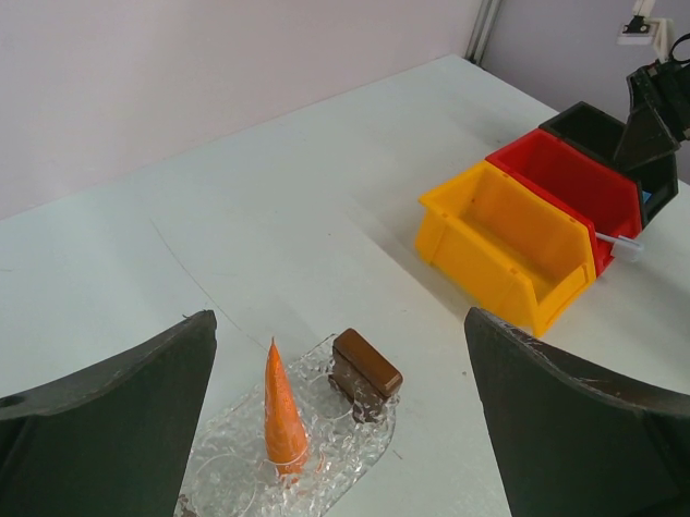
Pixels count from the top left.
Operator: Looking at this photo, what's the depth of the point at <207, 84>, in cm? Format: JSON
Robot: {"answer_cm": 53.3}
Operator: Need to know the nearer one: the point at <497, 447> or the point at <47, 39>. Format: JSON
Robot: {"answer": "point at <497, 447>"}
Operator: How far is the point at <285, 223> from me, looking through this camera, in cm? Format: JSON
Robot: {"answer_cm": 51.1}
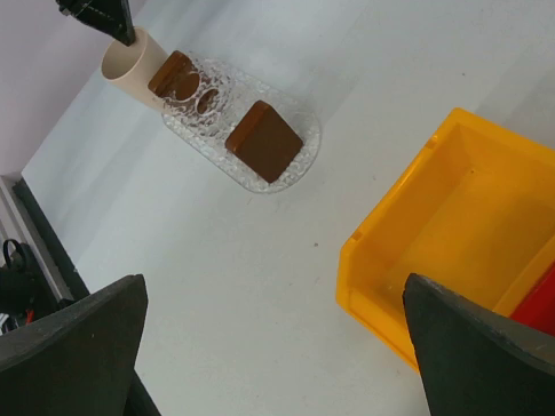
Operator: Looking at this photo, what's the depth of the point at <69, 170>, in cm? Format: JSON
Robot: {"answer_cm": 73.0}
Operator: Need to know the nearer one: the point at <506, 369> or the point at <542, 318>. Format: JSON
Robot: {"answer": "point at <506, 369>"}
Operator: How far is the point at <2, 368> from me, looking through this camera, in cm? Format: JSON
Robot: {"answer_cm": 7.2}
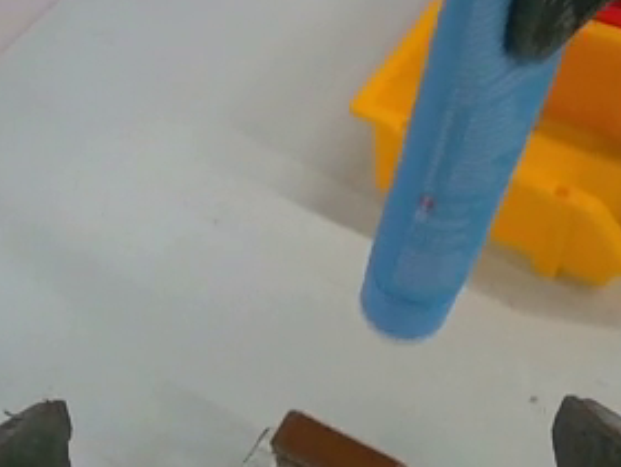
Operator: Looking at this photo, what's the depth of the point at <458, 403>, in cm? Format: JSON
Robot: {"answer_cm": 44.5}
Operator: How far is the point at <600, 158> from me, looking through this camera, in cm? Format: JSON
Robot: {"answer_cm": 52.3}
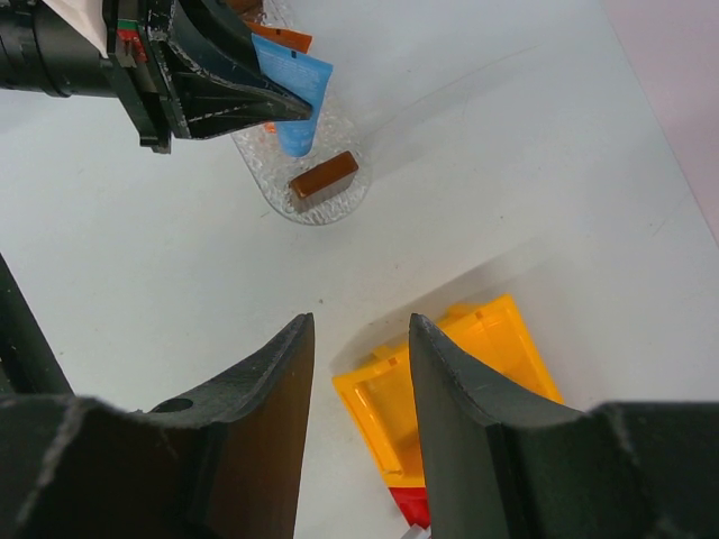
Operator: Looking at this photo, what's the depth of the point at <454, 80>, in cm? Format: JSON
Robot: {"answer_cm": 47.9}
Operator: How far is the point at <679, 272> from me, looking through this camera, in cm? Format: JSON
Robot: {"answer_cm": 51.1}
